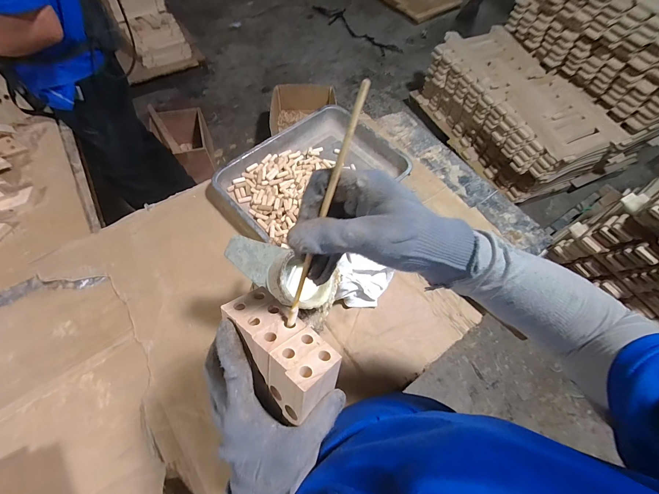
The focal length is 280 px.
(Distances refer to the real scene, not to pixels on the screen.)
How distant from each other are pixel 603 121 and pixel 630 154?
15.76 inches

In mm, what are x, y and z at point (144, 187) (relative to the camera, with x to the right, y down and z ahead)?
(-657, -211, 1010)

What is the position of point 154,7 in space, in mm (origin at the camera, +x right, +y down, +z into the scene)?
(-1012, -1389, 1644)

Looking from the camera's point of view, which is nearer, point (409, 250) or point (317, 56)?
point (409, 250)

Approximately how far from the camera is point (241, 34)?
2310 millimetres

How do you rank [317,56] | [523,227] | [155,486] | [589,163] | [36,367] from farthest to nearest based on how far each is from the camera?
1. [317,56]
2. [589,163]
3. [523,227]
4. [36,367]
5. [155,486]

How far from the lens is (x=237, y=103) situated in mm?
1840

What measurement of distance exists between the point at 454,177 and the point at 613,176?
162.9 cm

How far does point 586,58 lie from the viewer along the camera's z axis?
4.621 feet

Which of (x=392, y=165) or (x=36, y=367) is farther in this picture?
(x=392, y=165)

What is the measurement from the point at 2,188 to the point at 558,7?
229.4cm

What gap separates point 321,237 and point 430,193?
57.3cm

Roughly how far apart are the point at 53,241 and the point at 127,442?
50.5 cm

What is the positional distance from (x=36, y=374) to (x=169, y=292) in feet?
0.76

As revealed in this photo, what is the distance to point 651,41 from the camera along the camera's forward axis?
47.67 inches

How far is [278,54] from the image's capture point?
2.19 m

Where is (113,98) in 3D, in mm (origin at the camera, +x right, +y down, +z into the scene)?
(-626, -431, 824)

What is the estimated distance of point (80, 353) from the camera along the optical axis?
1.612 ft

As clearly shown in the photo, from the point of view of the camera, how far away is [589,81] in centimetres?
142.8

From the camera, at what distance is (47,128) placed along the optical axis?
0.81 metres

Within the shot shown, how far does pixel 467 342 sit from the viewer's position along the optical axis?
1.28 m

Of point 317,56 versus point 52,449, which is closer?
point 52,449

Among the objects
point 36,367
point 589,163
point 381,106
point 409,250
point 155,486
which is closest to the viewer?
point 409,250
